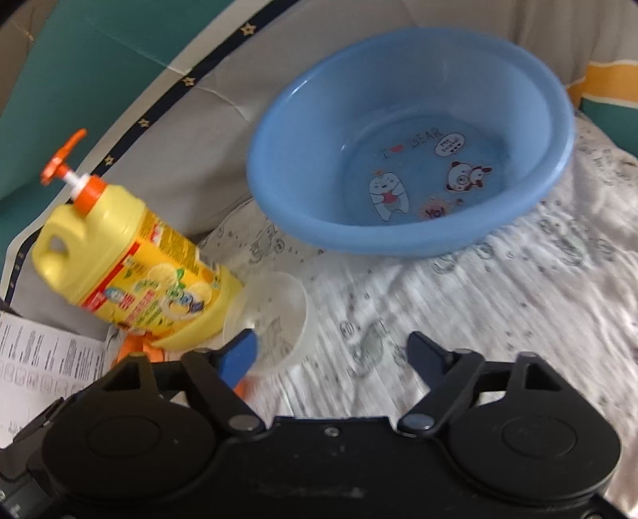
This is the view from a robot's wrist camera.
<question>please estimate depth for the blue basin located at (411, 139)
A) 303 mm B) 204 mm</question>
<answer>A)</answer>
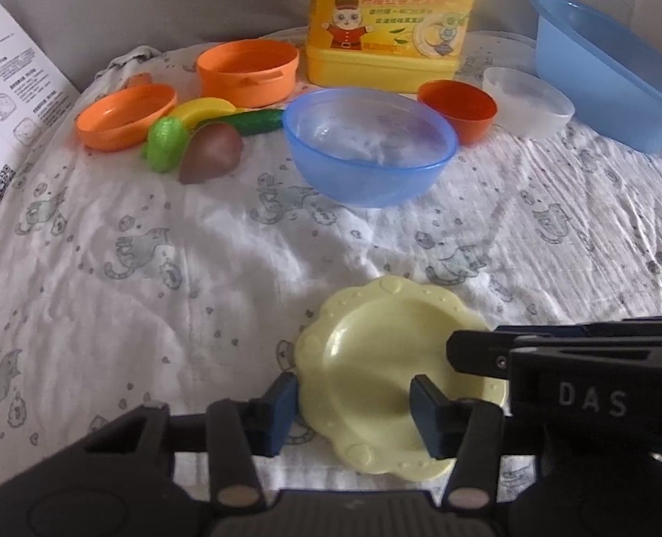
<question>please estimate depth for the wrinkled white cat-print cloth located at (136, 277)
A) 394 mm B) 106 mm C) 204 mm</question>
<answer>C)</answer>
